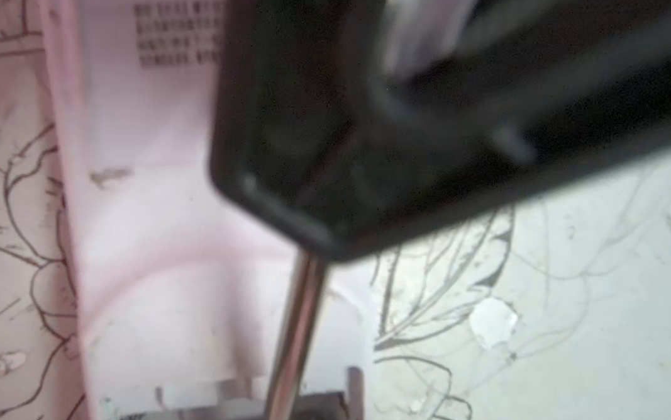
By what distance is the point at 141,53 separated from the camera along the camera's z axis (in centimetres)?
6.6

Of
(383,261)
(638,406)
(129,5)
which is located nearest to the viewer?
(129,5)

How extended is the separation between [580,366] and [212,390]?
0.311 ft

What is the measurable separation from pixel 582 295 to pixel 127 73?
11.5 centimetres

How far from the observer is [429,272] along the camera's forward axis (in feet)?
0.347

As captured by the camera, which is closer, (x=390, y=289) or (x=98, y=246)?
(x=98, y=246)

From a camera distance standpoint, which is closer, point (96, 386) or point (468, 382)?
point (96, 386)

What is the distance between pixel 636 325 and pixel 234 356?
10.5 cm

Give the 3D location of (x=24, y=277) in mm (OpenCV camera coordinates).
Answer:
(-66, 13, 78)

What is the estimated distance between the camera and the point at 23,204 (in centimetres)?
7.7

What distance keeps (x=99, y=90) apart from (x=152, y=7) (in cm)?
1.5

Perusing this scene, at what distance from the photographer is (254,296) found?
0.243 ft

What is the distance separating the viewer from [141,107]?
67mm

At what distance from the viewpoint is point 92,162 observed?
0.065m

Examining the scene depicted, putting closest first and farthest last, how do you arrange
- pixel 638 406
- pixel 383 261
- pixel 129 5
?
pixel 129 5 → pixel 383 261 → pixel 638 406

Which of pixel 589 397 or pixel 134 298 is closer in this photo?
pixel 134 298

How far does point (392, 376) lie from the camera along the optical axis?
10.5cm

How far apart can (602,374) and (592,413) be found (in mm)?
10

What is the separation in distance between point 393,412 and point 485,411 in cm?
2.4

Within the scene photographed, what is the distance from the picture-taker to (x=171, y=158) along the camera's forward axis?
69 millimetres

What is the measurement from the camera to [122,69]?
0.065m

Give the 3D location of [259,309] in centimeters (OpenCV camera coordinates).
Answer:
(-1.4, 1.7, 7.5)

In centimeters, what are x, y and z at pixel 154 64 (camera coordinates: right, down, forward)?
(-3.0, -2.3, 6.7)
